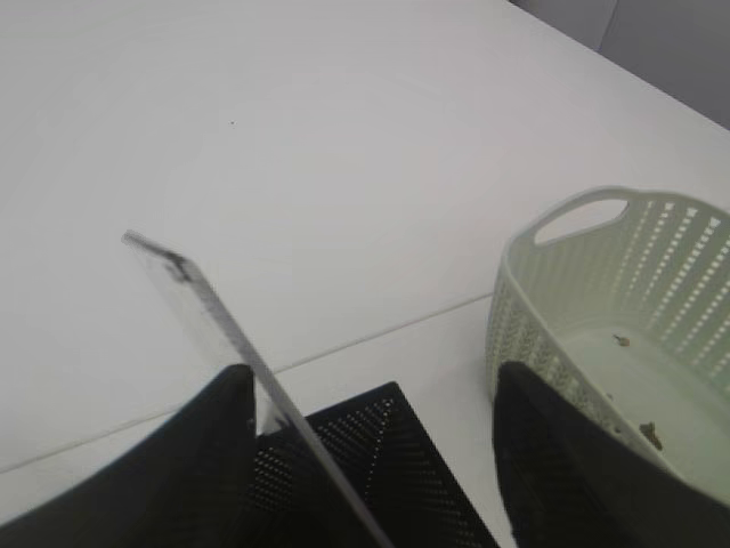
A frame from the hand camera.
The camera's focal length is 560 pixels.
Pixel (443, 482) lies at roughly sixteen centimetres from the camera.
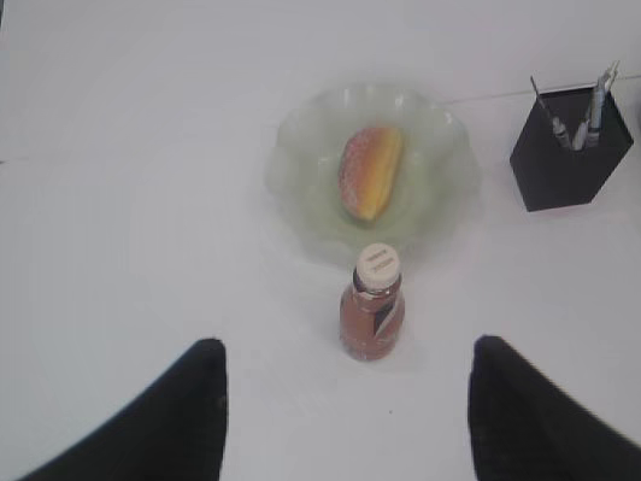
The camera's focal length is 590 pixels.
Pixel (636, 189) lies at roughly sixty-four centimetres from the camera.
